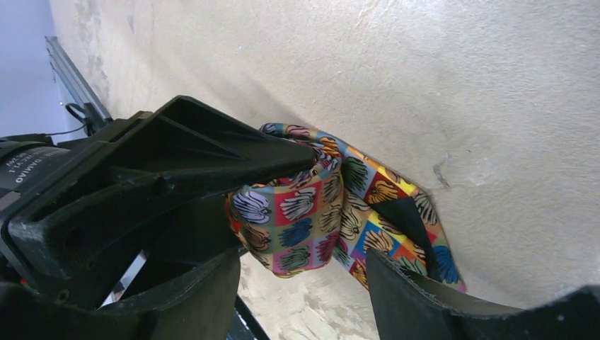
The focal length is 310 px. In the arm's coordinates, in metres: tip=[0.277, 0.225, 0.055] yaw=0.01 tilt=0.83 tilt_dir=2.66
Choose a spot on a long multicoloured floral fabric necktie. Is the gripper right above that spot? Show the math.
Long multicoloured floral fabric necktie: at (342, 209)
Spot straight below the gripper: (334, 228)
Gap right in the picture ≈ -0.002 m
Gap up in the picture ≈ 0.006 m
Picture right, in the arm's axes = (cos(yaw), sin(yaw)) = (cos(0.01), sin(0.01)) = (1.000, 0.010)
Picture up, in the arm's axes = (-sin(yaw), cos(yaw)) = (-0.010, 1.000)
Move = gap right × picture right + gap up × picture up = -0.002 × (1.000, 0.010) + 0.006 × (-0.010, 1.000) = (-0.002, 0.006) m
Goal = tip + move = (0.277, 0.225) + (-0.002, 0.006) = (0.275, 0.231) m
Distance to move = √((-0.002)² + 0.006²) = 0.006 m
Lined up (within 0.02 m)? 0.006 < 0.02, so yes
